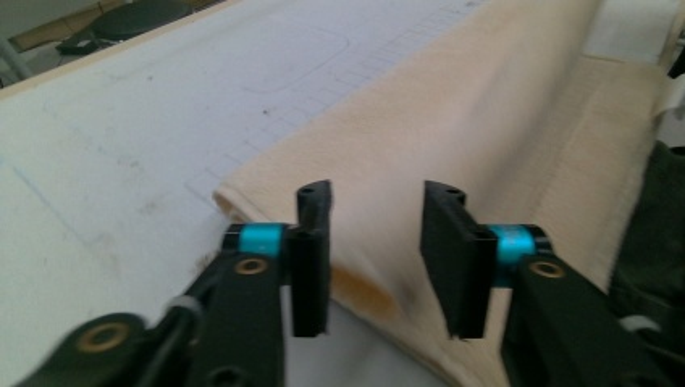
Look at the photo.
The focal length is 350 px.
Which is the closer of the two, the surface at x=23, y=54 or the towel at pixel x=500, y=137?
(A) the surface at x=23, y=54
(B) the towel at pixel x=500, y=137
(B) the towel at pixel x=500, y=137
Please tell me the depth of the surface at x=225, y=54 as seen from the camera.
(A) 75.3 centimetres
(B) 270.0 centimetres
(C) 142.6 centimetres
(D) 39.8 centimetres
(D) 39.8 centimetres
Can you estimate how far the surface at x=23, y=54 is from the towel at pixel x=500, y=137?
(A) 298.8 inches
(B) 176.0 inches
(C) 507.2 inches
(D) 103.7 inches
(D) 103.7 inches
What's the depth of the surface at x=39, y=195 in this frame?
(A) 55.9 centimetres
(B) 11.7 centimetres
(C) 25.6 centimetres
(C) 25.6 centimetres
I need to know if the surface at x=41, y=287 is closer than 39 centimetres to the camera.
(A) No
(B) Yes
(B) Yes
